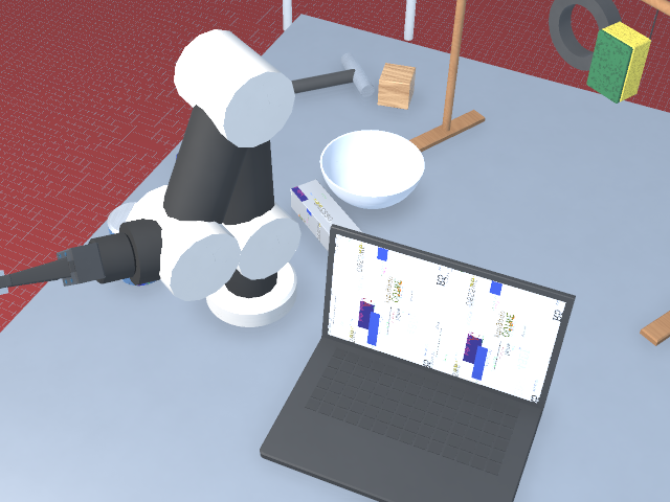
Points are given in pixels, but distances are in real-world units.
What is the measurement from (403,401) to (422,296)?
0.147 metres

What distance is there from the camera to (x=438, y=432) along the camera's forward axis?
129.5 centimetres

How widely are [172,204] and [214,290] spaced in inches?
4.92

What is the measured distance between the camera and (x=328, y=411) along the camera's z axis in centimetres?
131.5

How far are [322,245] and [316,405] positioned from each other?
31.6 cm

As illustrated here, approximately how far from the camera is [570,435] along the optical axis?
1.311 m

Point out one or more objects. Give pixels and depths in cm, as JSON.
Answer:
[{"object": "sponge", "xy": [618, 62], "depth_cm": 131.0}, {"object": "bowl", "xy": [372, 167], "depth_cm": 167.4}, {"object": "laptop", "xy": [421, 377], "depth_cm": 135.9}, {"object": "cube", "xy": [396, 86], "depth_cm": 177.7}]

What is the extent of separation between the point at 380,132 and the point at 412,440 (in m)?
0.579

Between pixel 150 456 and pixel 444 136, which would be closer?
pixel 150 456

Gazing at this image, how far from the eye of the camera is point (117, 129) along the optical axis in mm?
2763

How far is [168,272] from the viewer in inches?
47.01

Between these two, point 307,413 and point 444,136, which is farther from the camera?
point 444,136

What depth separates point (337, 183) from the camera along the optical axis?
1638 millimetres

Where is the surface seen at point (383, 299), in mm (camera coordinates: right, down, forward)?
(64, 64, 1323)

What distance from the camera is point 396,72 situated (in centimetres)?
179.3

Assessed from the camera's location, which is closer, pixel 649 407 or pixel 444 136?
pixel 649 407

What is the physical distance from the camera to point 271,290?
1437mm

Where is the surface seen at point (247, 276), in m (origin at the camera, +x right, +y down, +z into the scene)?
(-0.119, 0.035, 1.353)
